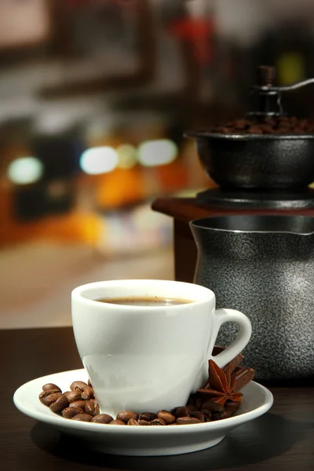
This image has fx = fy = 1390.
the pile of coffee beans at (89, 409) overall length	10.7 centimetres
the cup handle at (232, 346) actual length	5.2 centimetres
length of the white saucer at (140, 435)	13.4 centimetres
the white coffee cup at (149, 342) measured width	7.2 centimetres
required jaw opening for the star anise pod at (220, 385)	2.6 centimetres
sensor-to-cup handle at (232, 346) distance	80.9 centimetres
